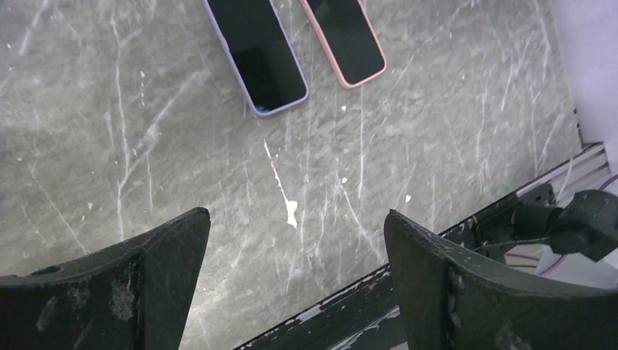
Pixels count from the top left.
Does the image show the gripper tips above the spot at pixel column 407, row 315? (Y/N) Y
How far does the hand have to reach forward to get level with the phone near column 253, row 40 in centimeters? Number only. 26.8
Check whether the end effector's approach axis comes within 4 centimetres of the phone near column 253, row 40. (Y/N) N
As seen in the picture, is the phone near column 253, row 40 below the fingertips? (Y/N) N
